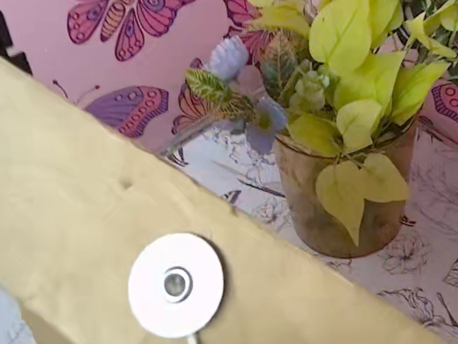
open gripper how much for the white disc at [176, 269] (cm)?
The real-world width of the white disc at [176, 269] is close to 2.5 centimeters.

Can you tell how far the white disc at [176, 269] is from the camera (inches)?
The distance between the lens and the white disc at [176, 269] is 4.9 inches.

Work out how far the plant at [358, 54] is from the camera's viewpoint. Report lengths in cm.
From where the picture was taken, the plant at [358, 54] is about 41.4 centimeters away.

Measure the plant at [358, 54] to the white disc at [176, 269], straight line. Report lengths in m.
The Euclidean distance from the plant at [358, 54] to the white disc at [176, 269] measures 0.328 meters.

